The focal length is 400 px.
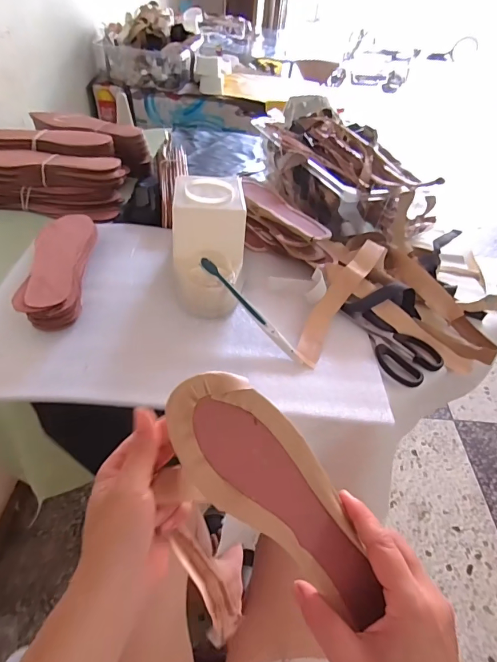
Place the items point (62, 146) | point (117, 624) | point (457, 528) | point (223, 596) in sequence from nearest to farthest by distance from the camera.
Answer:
point (117, 624), point (223, 596), point (62, 146), point (457, 528)

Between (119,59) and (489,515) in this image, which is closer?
(489,515)

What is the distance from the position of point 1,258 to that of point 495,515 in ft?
4.29

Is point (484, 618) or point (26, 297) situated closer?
point (26, 297)

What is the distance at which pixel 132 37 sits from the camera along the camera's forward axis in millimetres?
1180

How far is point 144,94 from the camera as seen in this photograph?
3.938ft

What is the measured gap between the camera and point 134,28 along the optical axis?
46.00 inches

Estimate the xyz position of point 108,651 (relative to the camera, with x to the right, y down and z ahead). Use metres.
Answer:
(-0.090, 0.205, 0.257)

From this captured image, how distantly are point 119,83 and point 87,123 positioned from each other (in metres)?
0.52

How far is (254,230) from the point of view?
689 millimetres

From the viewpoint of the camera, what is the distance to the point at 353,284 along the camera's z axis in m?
0.54

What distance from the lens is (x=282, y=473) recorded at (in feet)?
0.92

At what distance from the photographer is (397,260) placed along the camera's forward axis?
0.62 m

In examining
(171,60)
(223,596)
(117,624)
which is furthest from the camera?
(171,60)

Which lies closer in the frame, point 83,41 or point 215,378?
point 215,378

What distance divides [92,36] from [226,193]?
999 mm

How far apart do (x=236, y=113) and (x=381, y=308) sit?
96.9 centimetres

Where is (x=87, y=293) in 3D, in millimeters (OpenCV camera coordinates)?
(-211, -49, 526)

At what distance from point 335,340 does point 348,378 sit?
2.38 inches

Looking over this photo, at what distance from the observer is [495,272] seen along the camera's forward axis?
77.14 inches

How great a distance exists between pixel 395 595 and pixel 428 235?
69.2cm

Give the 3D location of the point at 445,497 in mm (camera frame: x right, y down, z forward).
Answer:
(548, 462, 1118)

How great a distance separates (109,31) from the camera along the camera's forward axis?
1213 mm
